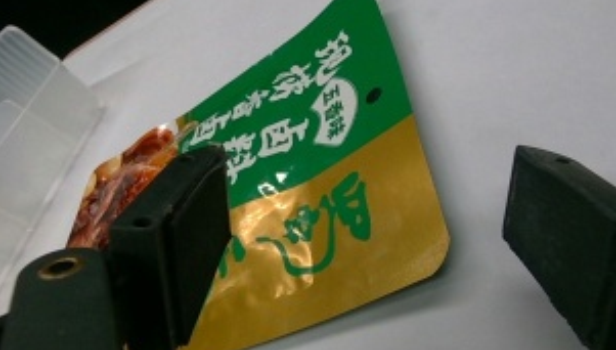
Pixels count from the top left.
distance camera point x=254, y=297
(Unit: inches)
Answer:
6.3 inches
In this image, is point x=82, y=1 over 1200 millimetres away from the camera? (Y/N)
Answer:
Y
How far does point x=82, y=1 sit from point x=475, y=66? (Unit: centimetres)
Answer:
164.9 centimetres
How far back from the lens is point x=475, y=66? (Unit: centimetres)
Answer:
16.6 centimetres
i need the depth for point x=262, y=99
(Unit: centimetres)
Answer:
22.4 centimetres
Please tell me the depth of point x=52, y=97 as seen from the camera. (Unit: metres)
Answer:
0.366 metres
